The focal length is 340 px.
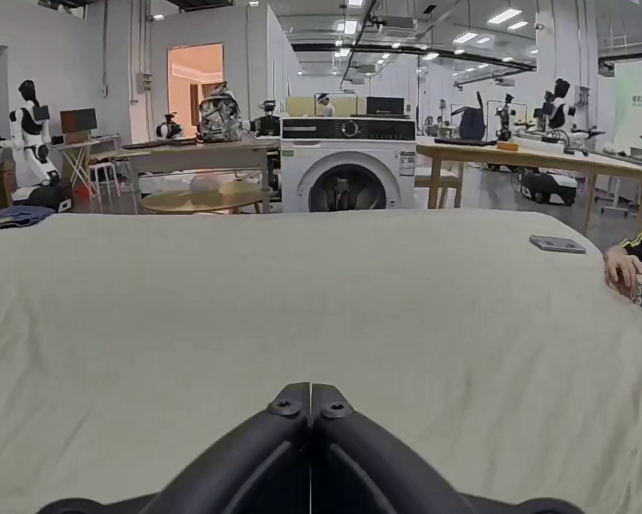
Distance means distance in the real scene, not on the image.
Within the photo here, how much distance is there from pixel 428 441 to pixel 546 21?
24.898ft

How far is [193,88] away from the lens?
617.4 cm

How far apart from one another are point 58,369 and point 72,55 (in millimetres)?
6510

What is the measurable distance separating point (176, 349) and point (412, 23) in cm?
922.5

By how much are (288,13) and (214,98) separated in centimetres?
786.0

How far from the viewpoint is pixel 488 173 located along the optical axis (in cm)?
604.0

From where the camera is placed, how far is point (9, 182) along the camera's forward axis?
3353mm

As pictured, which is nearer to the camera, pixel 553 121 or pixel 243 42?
pixel 553 121

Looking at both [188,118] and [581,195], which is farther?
[188,118]

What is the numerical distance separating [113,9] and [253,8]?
8.738ft

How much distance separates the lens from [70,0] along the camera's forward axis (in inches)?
145.54

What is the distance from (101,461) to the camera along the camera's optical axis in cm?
24.5

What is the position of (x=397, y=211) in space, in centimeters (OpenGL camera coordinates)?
(23.2, 13.5, -101.7)

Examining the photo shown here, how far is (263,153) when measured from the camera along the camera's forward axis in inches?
64.14

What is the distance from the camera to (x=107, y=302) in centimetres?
50.5

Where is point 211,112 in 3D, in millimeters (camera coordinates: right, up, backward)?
(-556, 736, -1594)

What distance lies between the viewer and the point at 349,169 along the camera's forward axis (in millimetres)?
1485

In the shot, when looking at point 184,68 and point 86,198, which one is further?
point 184,68

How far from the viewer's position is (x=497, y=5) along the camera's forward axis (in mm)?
6189

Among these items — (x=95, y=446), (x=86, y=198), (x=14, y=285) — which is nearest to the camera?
(x=95, y=446)

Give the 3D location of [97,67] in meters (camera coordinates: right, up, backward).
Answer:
(-4.062, 3.401, -4.732)

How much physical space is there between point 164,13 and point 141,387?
753.7 cm

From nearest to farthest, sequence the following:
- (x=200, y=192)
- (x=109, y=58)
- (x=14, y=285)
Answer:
(x=14, y=285), (x=200, y=192), (x=109, y=58)
